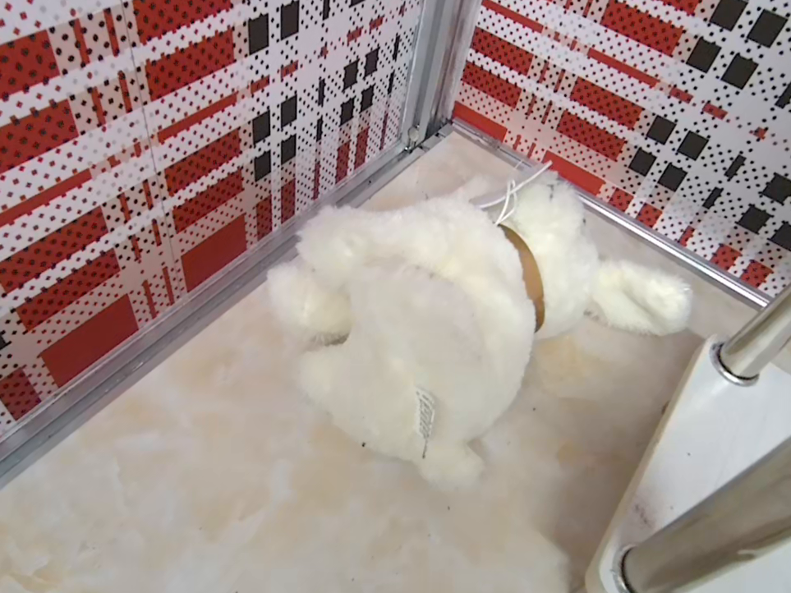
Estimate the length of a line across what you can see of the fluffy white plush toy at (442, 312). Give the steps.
True size ~ 21.2 cm
Endpoints: (317, 404), (584, 209)
Size in the image = sqrt((584 - 317)**2 + (404 - 209)**2) = 331 px
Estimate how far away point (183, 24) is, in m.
0.32
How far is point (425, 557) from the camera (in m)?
0.32
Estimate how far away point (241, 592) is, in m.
0.30
